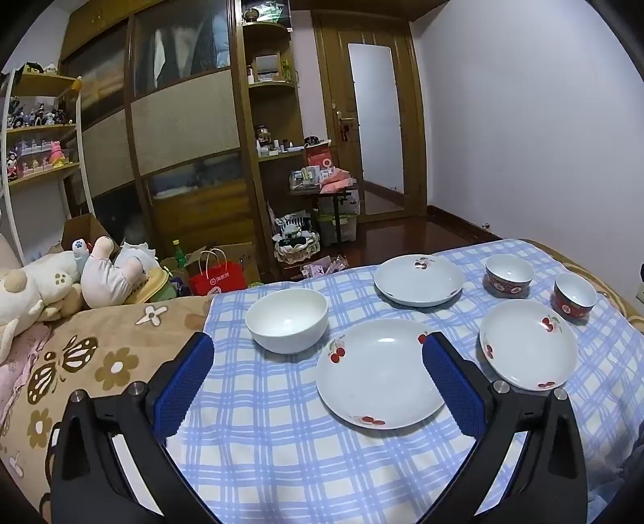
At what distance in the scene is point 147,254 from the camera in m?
0.873

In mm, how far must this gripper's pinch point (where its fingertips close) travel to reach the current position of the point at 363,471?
201

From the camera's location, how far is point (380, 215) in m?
2.208

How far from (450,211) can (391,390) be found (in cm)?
209.2

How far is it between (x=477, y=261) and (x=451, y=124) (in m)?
1.735

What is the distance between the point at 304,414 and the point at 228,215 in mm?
1327

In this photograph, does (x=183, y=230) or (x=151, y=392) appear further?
(x=183, y=230)

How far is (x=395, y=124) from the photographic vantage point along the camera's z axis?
1.883 m

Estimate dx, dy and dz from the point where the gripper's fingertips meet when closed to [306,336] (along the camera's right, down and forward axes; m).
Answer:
(-0.018, 0.071, 0.213)

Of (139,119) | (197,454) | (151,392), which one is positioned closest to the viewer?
(151,392)

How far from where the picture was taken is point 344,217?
1.704 m

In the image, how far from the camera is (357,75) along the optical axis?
1.653m

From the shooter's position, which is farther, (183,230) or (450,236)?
(450,236)

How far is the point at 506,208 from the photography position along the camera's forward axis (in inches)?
51.89

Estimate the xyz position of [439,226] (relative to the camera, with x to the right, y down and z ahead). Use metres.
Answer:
(1.068, -0.320, 2.011)

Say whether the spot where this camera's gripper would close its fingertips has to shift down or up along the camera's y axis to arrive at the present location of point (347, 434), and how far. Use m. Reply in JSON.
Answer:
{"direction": "down", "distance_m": 0.164}

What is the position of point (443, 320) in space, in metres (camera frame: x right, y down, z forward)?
(0.213, 0.098, 0.379)

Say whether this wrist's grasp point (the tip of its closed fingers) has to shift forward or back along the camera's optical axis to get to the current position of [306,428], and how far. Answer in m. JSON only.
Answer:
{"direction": "forward", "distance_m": 0.121}

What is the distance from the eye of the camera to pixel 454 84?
4.491 ft

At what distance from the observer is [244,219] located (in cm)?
140.9

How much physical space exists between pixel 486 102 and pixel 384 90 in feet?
2.981

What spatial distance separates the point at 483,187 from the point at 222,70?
1.893 m

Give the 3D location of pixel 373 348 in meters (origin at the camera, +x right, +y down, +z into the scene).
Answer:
(0.083, 0.131, 0.358)

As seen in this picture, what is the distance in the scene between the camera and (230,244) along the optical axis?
4.737 feet

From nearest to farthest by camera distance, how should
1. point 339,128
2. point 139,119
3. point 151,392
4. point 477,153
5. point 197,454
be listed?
point 151,392 → point 197,454 → point 139,119 → point 477,153 → point 339,128

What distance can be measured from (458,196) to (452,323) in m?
1.859

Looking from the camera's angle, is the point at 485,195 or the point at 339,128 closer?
the point at 485,195
